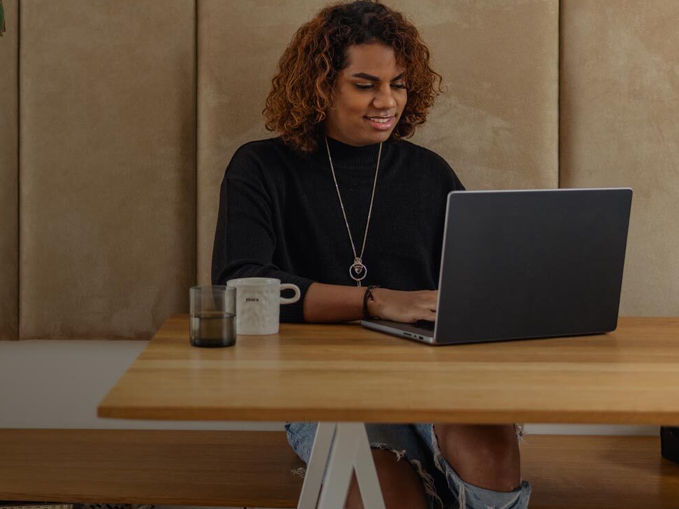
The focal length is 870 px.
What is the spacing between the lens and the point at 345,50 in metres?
1.83

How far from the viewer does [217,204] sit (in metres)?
2.12

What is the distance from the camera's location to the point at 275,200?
1786 mm

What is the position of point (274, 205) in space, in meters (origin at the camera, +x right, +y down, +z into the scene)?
(-0.13, -0.10, 1.79)

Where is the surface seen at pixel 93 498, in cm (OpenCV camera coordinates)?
(-48, 47, 169)

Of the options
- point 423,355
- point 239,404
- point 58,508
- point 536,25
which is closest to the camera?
point 239,404

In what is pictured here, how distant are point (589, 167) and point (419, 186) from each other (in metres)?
0.49

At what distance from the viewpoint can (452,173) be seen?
1977 mm

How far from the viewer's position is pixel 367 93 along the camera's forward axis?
181cm

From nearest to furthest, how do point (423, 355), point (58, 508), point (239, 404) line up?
point (239, 404)
point (423, 355)
point (58, 508)

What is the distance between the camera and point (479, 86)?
213cm

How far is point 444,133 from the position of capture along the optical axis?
214 centimetres

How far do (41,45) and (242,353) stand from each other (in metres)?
1.28

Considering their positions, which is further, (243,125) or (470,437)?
(243,125)

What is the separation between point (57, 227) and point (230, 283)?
96 centimetres

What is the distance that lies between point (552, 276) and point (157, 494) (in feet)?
2.92

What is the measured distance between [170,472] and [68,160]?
814mm

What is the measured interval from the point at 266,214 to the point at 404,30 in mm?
491

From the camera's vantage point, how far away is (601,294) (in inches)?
53.7

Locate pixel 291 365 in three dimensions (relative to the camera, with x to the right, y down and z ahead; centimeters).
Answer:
(-6, 14, 111)

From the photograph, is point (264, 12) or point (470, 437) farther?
point (264, 12)

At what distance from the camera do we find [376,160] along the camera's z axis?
191 cm

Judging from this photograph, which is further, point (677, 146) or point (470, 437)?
point (677, 146)
